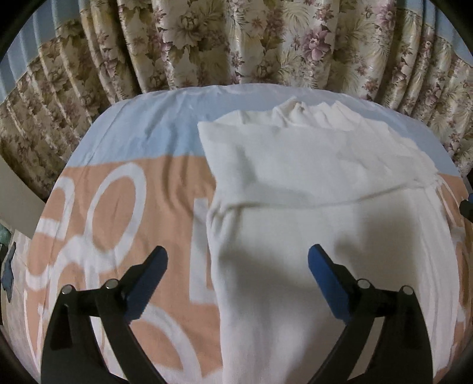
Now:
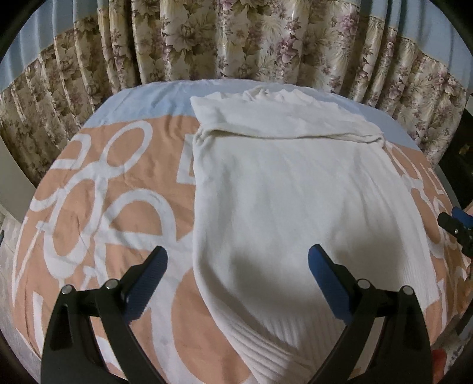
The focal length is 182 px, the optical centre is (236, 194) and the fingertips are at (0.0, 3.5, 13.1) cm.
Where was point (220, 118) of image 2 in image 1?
[246, 172]
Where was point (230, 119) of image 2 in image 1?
[261, 172]
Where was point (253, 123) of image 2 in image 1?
[295, 180]
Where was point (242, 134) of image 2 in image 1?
[282, 204]
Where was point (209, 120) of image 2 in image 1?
[229, 181]
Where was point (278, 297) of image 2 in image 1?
out of view
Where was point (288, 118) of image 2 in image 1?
[340, 161]
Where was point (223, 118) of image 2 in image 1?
[250, 170]
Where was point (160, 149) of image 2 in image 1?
[159, 229]
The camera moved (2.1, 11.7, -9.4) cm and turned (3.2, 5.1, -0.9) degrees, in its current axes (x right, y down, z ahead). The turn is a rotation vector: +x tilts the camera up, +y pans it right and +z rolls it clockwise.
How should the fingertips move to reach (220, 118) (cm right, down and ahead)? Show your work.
In image 1: (246, 172)
Lens distortion: too large to triangulate
Depth ≈ 29.0 cm
Right of the camera ≈ -2.7 cm
Down from the camera ≈ -12.9 cm
Offset = (right, down, depth) - fingertips = (-2.7, -12.9, 29.0) - (0.0, 3.5, 13.1) = (-2.7, -16.4, 15.9) cm
Would closing now pinch that exact spot? no
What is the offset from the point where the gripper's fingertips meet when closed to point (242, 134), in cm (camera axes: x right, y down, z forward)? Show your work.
In image 1: (282, 204)
Lens distortion: small
Without the rotation = (282, 204) rotated by (-3.2, -5.1, 0.9) degrees = (265, 215)
Shift in y = 215 - 134 = 81 px
Pixels from centre = 215 - 194 = 21 px
Depth = (focal length × move down - pixels from centre × move ahead) / shift = (182 × 11.7 - 21 × (-9.4)) / 81 = (2129.4 - (-197.4)) / 81 = 2326.8 / 81 = 28.7 cm
Right of the camera ≈ 1.0 cm
Down from the camera ≈ -9.8 cm
Offset = (right, down, depth) - fingertips = (1.0, -9.8, 28.7) - (0.0, 3.5, 13.1) = (1.0, -13.3, 15.6) cm
Would closing now pinch that exact spot? no
